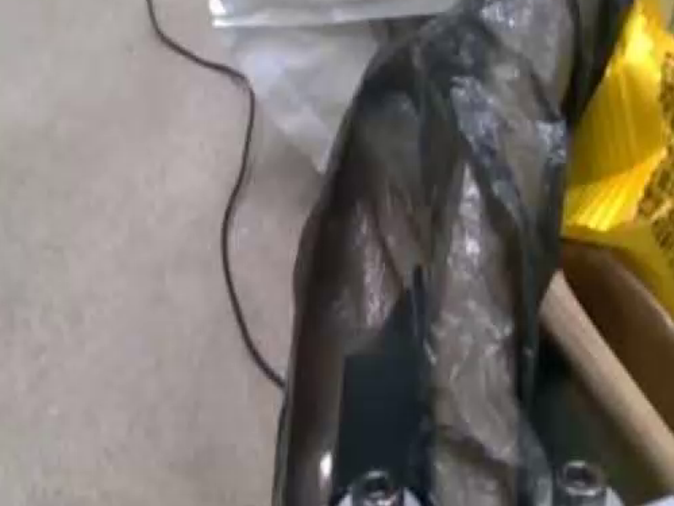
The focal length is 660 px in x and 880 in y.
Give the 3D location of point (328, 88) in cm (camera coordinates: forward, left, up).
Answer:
(78.1, 0.8, 14.2)

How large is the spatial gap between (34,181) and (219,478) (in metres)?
0.511

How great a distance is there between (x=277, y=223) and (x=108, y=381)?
24.5cm

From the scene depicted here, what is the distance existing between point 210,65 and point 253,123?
16.7 centimetres

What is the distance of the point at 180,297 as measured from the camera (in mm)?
785

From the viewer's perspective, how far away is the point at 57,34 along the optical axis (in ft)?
4.022

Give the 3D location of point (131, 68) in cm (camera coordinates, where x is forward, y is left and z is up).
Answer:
(112.2, 33.2, 22.4)

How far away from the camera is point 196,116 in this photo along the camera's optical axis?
1.009 meters

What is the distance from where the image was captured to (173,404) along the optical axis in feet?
2.268

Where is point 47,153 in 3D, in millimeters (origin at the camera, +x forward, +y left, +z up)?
(1001, 418, 107)

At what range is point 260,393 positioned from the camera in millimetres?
684

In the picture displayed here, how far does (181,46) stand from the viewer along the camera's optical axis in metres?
1.147

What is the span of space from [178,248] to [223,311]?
0.113 m

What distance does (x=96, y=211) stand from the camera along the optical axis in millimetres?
902

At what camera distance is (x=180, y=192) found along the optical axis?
35.59 inches

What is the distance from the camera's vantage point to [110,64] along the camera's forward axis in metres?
1.136
